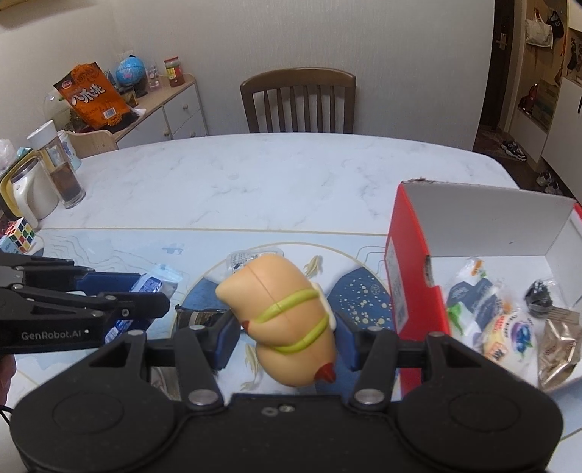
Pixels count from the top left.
what depth is the red box at column 408, row 287 at
Use centimetres. Leave out the unit. 22.7
Which sits further from the lens, point column 95, row 260 or point column 395, row 212? point column 95, row 260
How far does the camera sit from point column 381, row 301 (centimetres)? Leave out the unit. 28.5
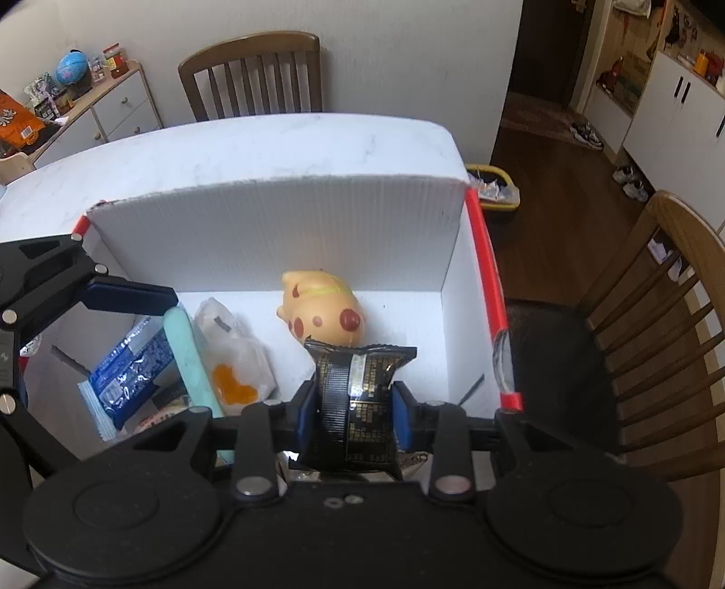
what depth is the blue packet at column 132, row 367 at
Use centimetres. Leave out the unit. 17.1
Which sits further from the lens, the box floor at column 408, row 321 or the black snack packet at column 352, row 384? box floor
How far does the camera sit from the stick at column 193, row 358 (centimetres)? Leave out the unit. 14.6
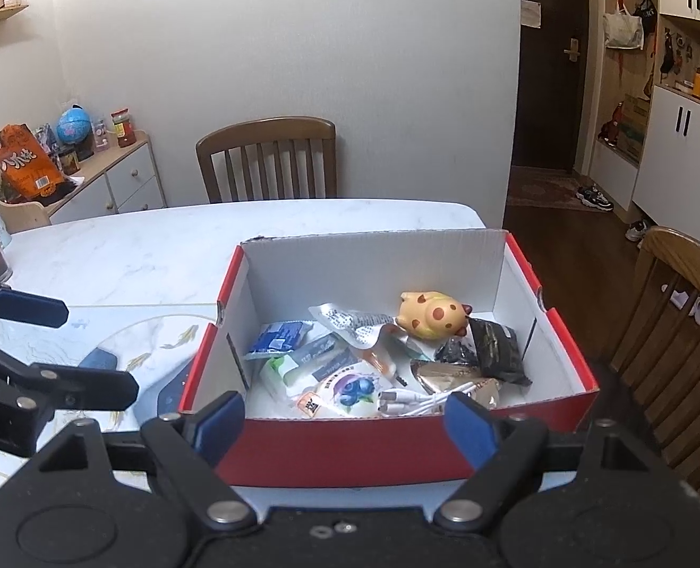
what depth is the low cabinet at column 106, row 182 at
Use centimetres. Leave out the unit. 101.4
Which sits further from the lens, the blueberry packet at column 348, row 392 or the yellow spotted toy at column 430, row 315? yellow spotted toy
How far does the camera sit from the red cardboard box at column 345, row 455 (centimetres)? Leave out the unit. 24.5
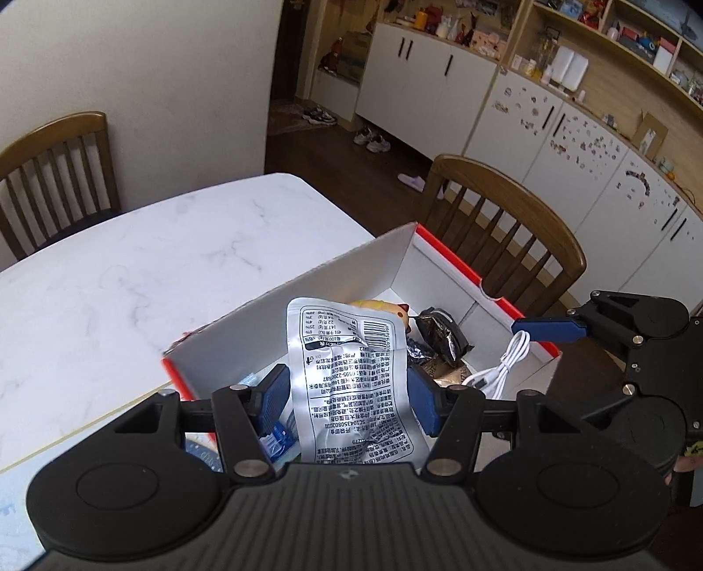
what depth is the silver foil packet at column 352, row 378 at
Use centimetres. Leave out the unit. 15.4
Which sits further from the lens, point column 221, row 377 or the white marble table at column 154, row 272? white marble table at column 154, row 272
How far does the camera sit from the red-and-white cardboard box at column 337, row 282 (centimetres)? Leave out the unit. 30.7
